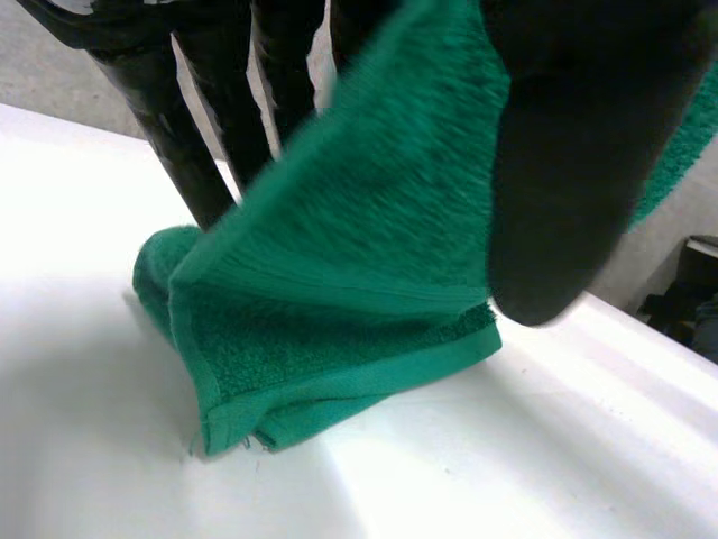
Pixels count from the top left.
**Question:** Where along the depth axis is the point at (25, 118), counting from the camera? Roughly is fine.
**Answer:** Approx. 19 inches.

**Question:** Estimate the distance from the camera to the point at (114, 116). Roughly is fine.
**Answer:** Approx. 22 inches.

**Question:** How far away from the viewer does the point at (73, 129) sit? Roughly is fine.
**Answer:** Approx. 20 inches.

